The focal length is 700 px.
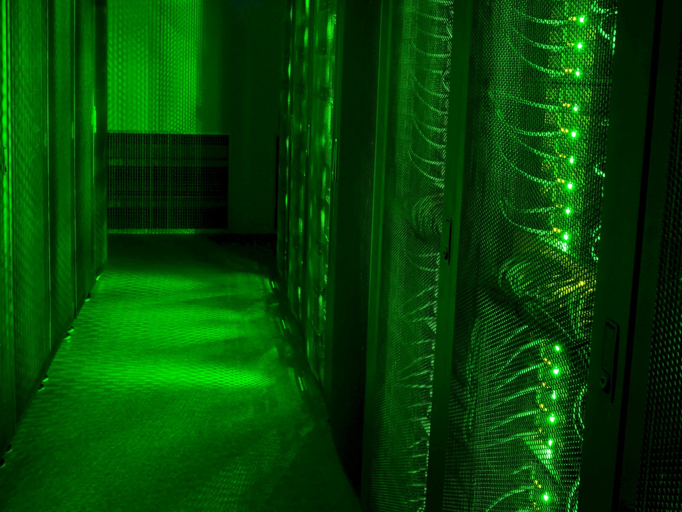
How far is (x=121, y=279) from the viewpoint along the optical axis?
5.22 meters

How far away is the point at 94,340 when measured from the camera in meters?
4.05

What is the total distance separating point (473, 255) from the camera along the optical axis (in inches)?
56.3

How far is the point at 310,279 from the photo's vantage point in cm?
373

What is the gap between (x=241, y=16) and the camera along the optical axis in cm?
623

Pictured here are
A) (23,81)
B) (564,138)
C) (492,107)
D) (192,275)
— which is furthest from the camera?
(192,275)

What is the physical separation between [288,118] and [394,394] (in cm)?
311

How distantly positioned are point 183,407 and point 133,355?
707 mm

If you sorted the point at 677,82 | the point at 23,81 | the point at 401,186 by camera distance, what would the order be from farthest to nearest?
1. the point at 23,81
2. the point at 401,186
3. the point at 677,82

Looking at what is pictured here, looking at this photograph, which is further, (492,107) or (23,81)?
(23,81)

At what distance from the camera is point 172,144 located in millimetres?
6484

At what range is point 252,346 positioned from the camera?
4139 millimetres

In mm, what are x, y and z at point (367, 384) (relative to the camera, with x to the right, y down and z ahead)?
(84, 415, 2429)

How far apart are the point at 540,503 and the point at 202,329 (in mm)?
3371

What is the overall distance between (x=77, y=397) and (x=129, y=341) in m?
0.74

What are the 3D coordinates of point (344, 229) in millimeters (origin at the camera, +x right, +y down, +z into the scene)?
(10, -110, 2703)

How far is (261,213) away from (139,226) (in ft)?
3.83

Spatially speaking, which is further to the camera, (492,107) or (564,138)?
(492,107)

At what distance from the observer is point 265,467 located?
9.54 ft

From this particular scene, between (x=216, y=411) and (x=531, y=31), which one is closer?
(x=531, y=31)

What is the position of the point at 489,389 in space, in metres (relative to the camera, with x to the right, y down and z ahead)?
(0.28, 0.24, 1.37)

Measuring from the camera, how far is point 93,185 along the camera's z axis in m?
4.66

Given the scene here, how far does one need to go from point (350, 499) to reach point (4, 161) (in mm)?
1770
